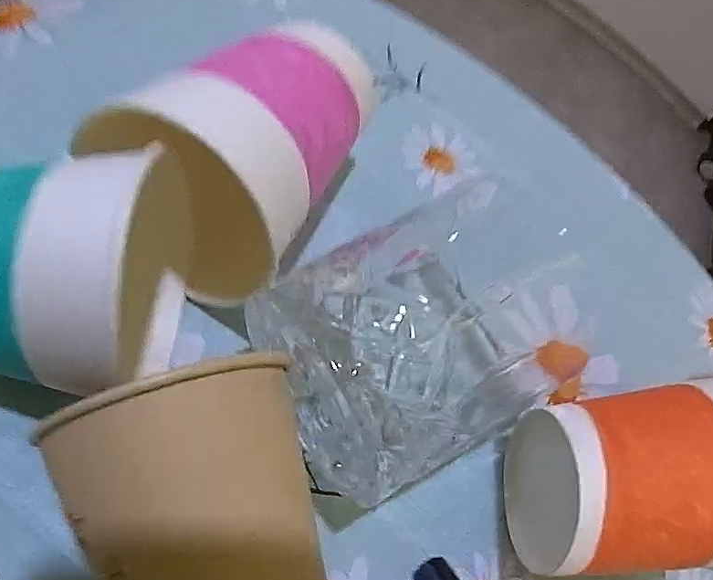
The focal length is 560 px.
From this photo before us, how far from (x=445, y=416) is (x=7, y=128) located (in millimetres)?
208

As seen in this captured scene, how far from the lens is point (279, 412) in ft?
0.418

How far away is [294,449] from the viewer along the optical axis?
0.430ft

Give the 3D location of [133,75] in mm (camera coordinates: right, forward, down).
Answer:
(-94, 232, -104)

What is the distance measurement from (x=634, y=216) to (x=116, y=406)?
0.984 ft

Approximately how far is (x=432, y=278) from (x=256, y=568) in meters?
0.086

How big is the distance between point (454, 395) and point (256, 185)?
78 millimetres

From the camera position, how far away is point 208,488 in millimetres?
109

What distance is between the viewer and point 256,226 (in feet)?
0.513

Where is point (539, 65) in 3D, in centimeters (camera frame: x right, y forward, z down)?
(45.2, 119.5, -53.3)

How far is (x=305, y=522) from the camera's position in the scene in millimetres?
127

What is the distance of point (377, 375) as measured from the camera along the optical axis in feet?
0.460

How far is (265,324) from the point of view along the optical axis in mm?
145

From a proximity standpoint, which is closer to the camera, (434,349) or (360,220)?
(434,349)

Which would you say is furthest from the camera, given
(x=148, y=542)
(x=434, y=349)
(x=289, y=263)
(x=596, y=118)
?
(x=596, y=118)

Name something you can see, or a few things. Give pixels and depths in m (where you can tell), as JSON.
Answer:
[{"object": "teal-banded cup", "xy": [15, 268], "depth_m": 0.115}, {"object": "pink-banded cup", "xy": [246, 141], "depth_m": 0.154}, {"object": "clear glass mug", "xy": [399, 359]}, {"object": "plain beige paper cup", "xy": [198, 551], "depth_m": 0.106}, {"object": "orange-banded cup", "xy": [646, 478], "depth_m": 0.157}]

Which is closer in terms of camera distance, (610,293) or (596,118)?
(610,293)

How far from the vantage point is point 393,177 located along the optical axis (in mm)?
248
